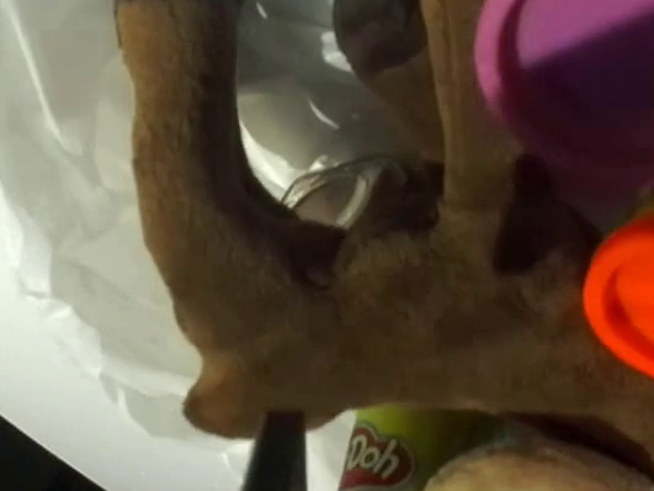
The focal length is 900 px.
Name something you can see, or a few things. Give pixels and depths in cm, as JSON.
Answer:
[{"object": "magenta-lidded tub", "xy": [633, 45], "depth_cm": 15.2}]

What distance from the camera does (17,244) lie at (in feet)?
0.816

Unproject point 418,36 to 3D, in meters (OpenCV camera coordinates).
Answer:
(0.020, -0.046, 0.202)

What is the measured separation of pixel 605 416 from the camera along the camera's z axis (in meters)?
0.209

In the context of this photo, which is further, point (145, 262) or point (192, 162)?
point (145, 262)

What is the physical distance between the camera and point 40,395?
56.8 centimetres

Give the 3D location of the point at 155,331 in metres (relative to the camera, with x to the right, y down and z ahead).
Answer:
(-0.050, 0.025, 0.267)

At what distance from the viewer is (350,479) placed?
24.7cm

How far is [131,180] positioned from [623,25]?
149mm

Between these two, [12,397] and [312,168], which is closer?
[312,168]

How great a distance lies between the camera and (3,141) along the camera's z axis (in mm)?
240

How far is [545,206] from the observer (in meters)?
0.201

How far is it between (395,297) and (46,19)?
0.109 m

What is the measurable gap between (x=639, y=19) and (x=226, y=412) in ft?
0.432

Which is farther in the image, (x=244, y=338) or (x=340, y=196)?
(x=340, y=196)

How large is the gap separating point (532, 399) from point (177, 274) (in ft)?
0.289

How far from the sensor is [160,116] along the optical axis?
208 mm

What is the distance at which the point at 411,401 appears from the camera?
0.216 meters
